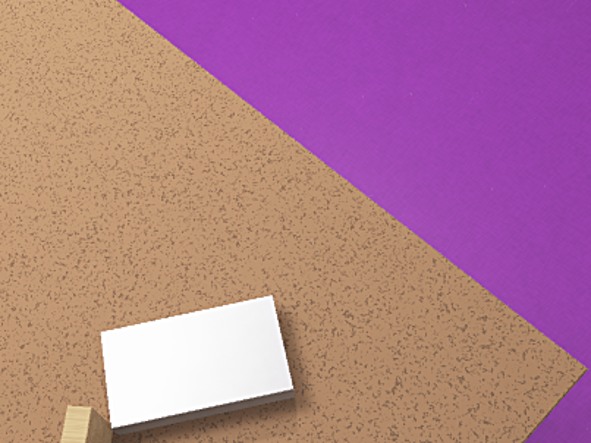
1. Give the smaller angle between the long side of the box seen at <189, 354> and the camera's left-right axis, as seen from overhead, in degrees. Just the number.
13
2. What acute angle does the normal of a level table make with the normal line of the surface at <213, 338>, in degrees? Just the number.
0
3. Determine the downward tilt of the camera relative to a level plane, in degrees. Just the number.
62
